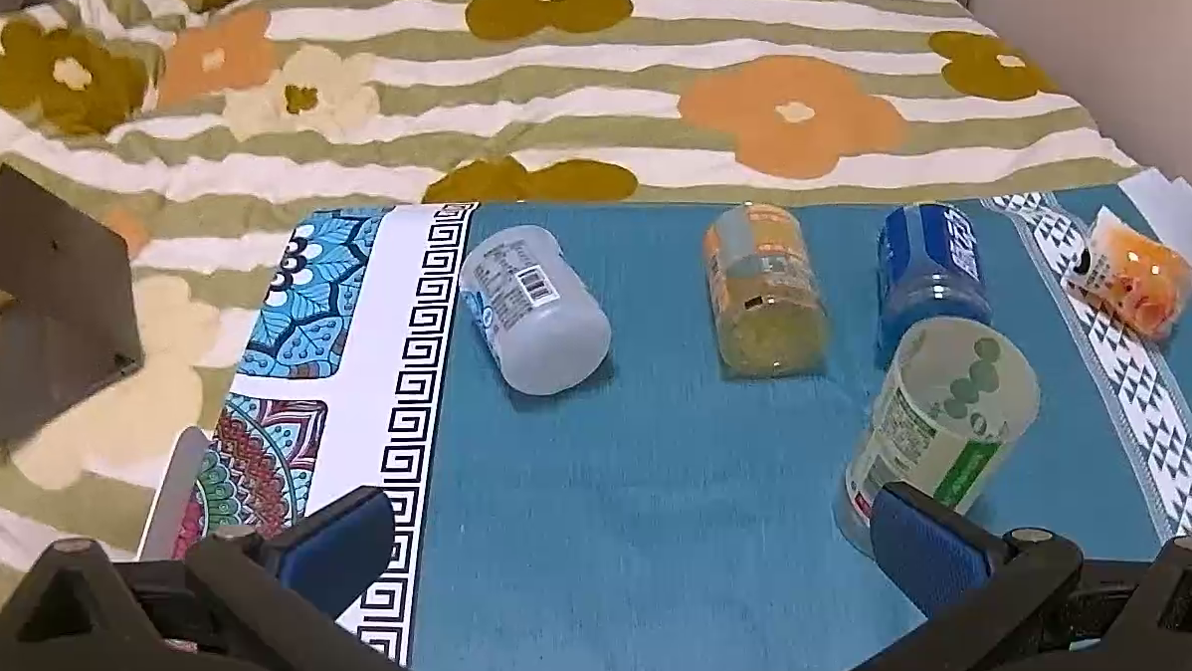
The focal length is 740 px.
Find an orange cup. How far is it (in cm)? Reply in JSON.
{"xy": [1138, 276], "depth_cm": 39.4}
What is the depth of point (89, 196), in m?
0.806
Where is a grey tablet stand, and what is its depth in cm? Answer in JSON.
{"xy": [51, 311], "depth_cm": 54.4}
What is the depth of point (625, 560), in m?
0.329
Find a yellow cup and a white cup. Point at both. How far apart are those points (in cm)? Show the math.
Yellow cup: pixel (760, 291), depth ≈ 36.5 cm
White cup: pixel (538, 311), depth ≈ 35.2 cm
Difference in the image plane ≈ 10.9 cm
Depth difference = 36.5 − 35.2 = 1.3 cm
Straight-line distance = √(difference in the image plane² + depth difference²) = √(10.9² + 1.3²) = 11.0 cm
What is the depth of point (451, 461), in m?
0.362
